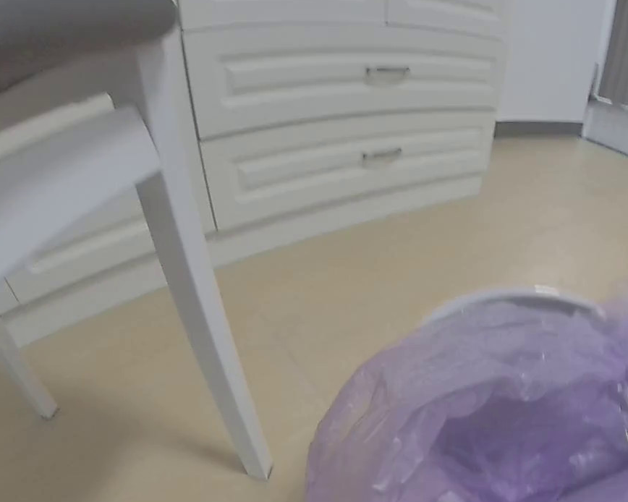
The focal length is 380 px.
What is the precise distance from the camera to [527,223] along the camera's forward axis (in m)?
0.946

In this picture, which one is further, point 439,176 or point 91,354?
point 439,176

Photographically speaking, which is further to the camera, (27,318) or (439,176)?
(439,176)

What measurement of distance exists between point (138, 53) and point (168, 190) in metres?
0.077

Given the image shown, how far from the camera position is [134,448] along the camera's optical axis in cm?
42.7

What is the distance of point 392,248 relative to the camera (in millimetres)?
832

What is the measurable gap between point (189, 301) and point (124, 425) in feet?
1.111

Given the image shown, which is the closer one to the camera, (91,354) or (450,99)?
(91,354)

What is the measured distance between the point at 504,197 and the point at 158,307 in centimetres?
101.5

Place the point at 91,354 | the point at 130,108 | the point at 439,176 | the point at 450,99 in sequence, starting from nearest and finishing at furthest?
1. the point at 130,108
2. the point at 91,354
3. the point at 450,99
4. the point at 439,176

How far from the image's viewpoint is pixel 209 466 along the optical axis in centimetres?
39.8

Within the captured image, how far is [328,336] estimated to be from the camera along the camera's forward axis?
592 mm

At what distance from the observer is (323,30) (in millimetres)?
689

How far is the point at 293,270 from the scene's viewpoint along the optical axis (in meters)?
0.778

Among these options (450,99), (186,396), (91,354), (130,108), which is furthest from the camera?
(450,99)

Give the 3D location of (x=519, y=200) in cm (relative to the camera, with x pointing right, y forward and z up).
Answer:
(62.5, 108.4, 18.4)

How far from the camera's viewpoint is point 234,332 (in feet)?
2.038

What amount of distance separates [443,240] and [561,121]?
1.804 meters

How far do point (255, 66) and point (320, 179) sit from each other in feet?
0.883

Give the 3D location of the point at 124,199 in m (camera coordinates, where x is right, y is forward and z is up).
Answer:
(-0.335, 0.656, 0.104)

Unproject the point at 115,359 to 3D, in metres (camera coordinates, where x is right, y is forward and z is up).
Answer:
(-0.340, 0.583, -0.165)

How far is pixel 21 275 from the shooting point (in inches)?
23.31

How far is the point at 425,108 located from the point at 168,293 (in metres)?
0.701
